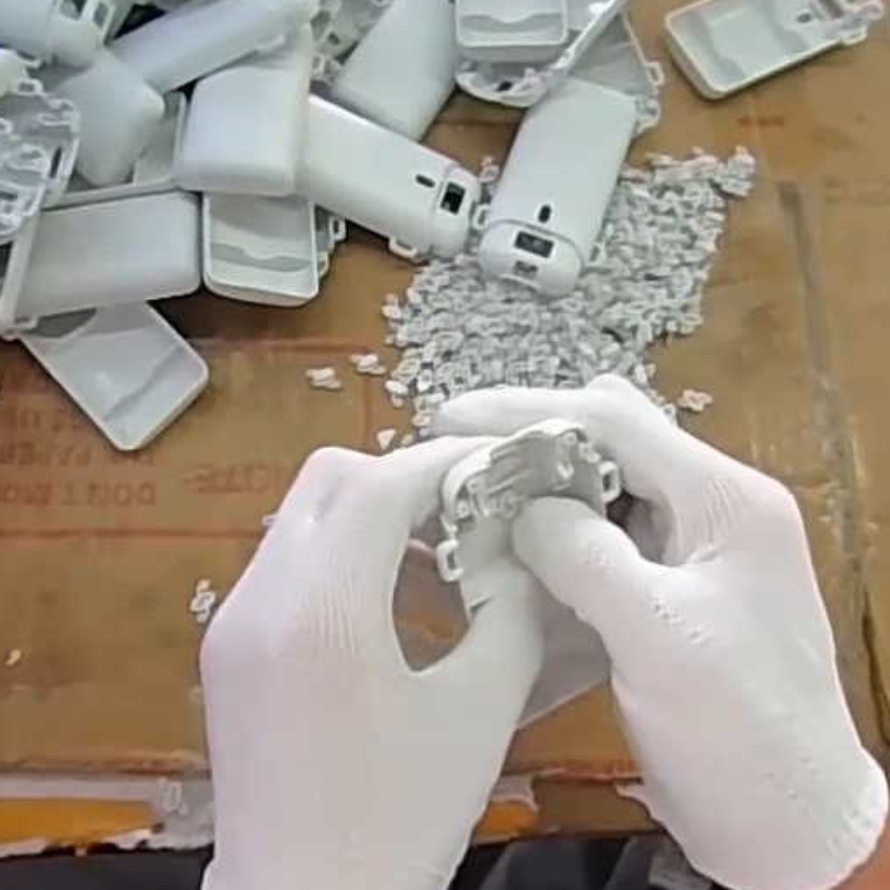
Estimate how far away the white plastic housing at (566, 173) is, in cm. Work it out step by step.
Edges: (594, 82), (520, 284)
True size ≈ 9.0 cm
Apparent size = √((594 − 520)² + (284 − 82)²) = 215 px
Focal length ≈ 1070 px
Distance from the camera = focal length × true size / apparent size = 1070 × 9.0 / 215 = 44.8 cm
